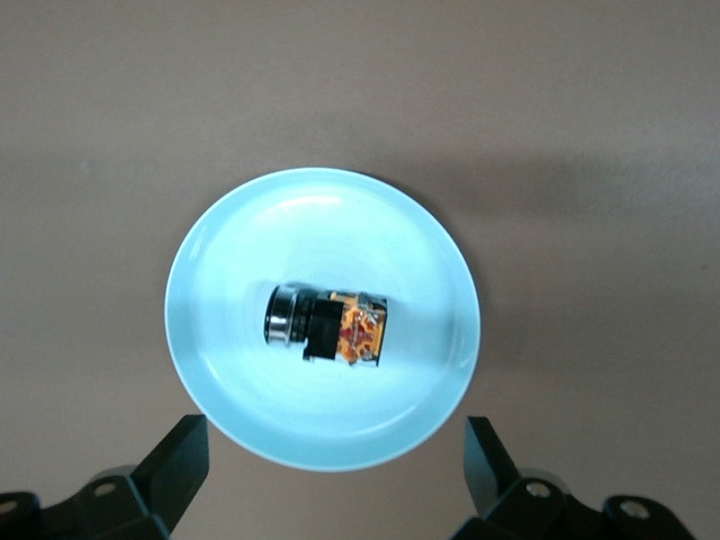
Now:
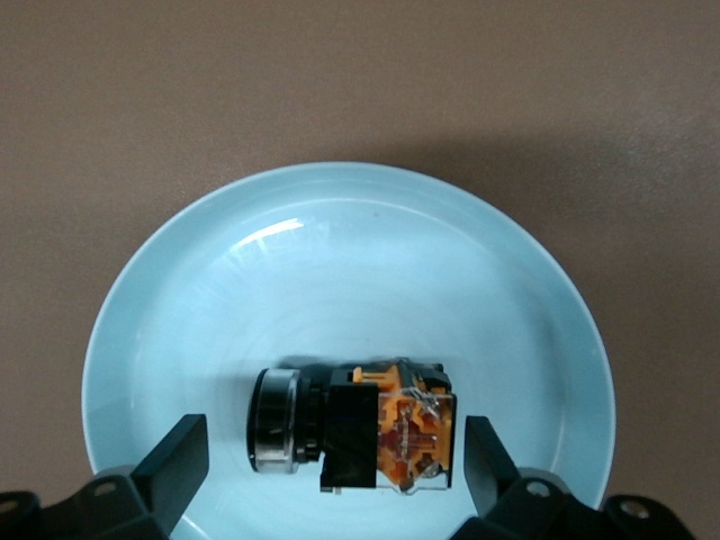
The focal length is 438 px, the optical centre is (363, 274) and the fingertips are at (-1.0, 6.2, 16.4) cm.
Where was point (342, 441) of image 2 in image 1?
[319, 331]
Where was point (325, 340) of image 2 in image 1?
[317, 274]
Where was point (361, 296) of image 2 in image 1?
[343, 250]
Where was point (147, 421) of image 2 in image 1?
[202, 310]
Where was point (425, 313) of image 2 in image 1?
[381, 266]
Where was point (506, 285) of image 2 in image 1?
[430, 255]
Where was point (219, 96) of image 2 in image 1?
[270, 112]
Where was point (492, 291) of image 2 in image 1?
[421, 258]
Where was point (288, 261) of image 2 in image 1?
[301, 223]
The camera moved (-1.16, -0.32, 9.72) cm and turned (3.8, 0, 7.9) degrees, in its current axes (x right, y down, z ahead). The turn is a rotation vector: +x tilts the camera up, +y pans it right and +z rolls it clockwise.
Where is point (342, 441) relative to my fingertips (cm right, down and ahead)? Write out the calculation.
Match in image 1: (319, 331)
Lens distortion: small
With the camera's turn undone = (319, 331) rotated by (-3.8, 0, -7.9) degrees = (329, 366)
Shift in y = 366 - 441 = -75 px
Pixels from centre = 366 - 274 = 92 px
Depth = (focal length * move down - pixels from centre * move ahead) / shift = (438 * (-0.32) - 92 * 9.72) / (-75) = (-140.16 - 894.24) / (-75) = -1034.4 / (-75) = 13.8 cm
Right of the camera = (x - centre x) * depth / focal length = (342 - 363) * 13.8 / 438 = -0.7 cm
Down from the camera = (y - centre y) * depth / focal length = (441 - 274) * 13.8 / 438 = 5.3 cm
From the fingertips = (right, down, depth) - fingertips = (-0.7, 5.3, 13.8) - (-1.0, 6.2, 16.4) = (0.3, -0.9, -2.6) cm
Between the fingers? maybe
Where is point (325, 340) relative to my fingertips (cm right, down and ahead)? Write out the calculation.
Match in image 1: (317, 274)
Lens distortion: small
With the camera's turn undone = (317, 274) rotated by (-3.8, 0, -7.9) degrees = (319, 309)
Shift in y = 309 - 340 = -31 px
Pixels from centre = 309 - 274 = 35 px
Depth = (focal length * move down - pixels from centre * move ahead) / shift = (438 * (-0.32) - 35 * 9.72) / (-31) = (-140.16 - 340.2) / (-31) = -480.36 / (-31) = 15.5 cm
Right of the camera = (x - centre x) * depth / focal length = (325 - 363) * 15.5 / 438 = -1.3 cm
Down from the camera = (y - centre y) * depth / focal length = (340 - 274) * 15.5 / 438 = 2.3 cm
From the fingertips = (right, down, depth) - fingertips = (-1.3, 2.3, 15.5) - (-1.0, 6.2, 16.4) = (-0.3, -3.9, -0.9) cm
Between the fingers? no
